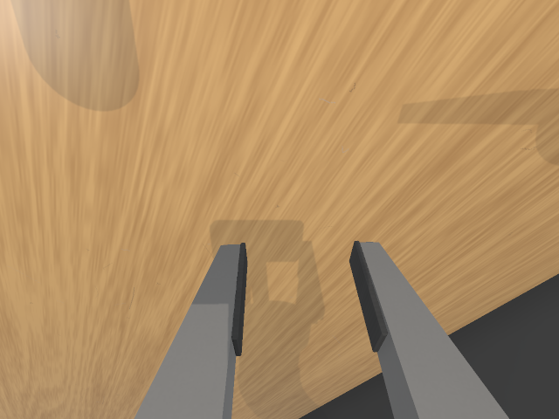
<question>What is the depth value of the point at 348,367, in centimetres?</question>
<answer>Around 48.8 centimetres.</answer>
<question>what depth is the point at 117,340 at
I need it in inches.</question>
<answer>The point at 117,340 sits about 15.7 inches away.</answer>
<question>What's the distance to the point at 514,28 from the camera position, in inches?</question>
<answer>The camera is 6.5 inches from the point at 514,28.</answer>
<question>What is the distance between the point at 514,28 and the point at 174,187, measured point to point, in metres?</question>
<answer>roughly 0.244 metres</answer>
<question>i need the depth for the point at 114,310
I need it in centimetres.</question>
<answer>Around 34.9 centimetres.</answer>
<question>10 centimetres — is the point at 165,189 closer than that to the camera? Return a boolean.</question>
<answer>false</answer>
